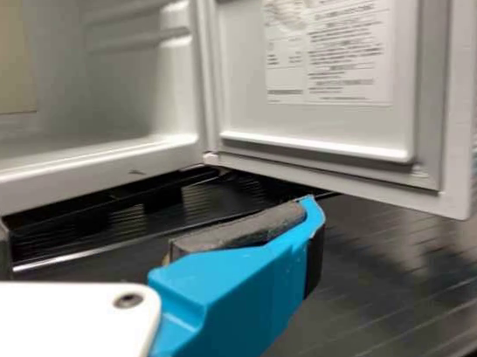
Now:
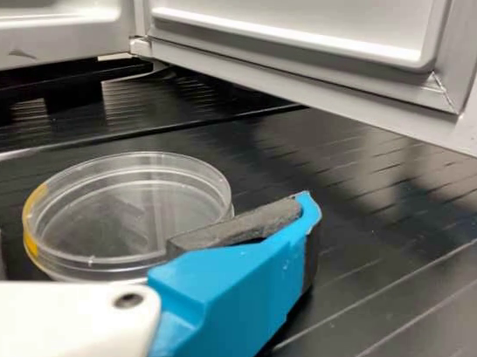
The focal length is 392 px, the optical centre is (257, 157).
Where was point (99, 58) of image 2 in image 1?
[182, 170]
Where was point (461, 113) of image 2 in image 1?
[441, 190]
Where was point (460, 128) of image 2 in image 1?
[443, 200]
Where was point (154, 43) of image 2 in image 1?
[221, 155]
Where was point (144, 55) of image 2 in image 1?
[214, 164]
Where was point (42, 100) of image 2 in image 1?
[142, 205]
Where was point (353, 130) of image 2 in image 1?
[379, 209]
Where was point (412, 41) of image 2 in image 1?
[399, 145]
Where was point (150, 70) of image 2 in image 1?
[218, 174]
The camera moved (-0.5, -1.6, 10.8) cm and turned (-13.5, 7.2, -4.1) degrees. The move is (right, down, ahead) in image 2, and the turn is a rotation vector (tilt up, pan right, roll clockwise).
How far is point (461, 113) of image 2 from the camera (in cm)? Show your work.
Same point in image 1: (441, 190)
Lens distortion: small
With the camera's turn undone = (441, 190) rotated by (13.5, -7.2, 4.1) degrees = (385, 109)
Disparity in x = 385 - 461 = -76 px
Pixels from centre = 385 - 257 = 128 px
Depth = (focal length * move right - pixels from centre * move ahead) / disparity = (392 * (-0.5) - 128 * 10.8) / (-76) = (-196 - 1382.4) / (-76) = -1578.4 / (-76) = 20.8 cm
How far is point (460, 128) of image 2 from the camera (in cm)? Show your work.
Same point in image 1: (443, 200)
Lens distortion: small
With the camera's turn undone = (443, 200) rotated by (13.5, -7.2, 4.1) degrees = (385, 118)
Disparity in x = 385 - 460 = -75 px
Pixels from centre = 385 - 257 = 128 px
Depth = (focal length * move right - pixels from centre * move ahead) / disparity = (392 * (-0.5) - 128 * 10.8) / (-75) = (-196 - 1382.4) / (-75) = -1578.4 / (-75) = 21.0 cm
